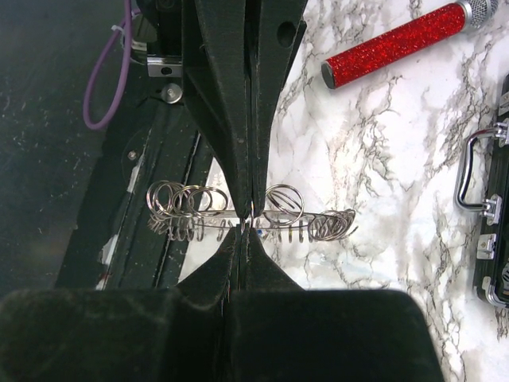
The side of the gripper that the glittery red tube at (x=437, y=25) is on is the right.
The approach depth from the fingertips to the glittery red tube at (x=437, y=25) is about 13.0 inches.
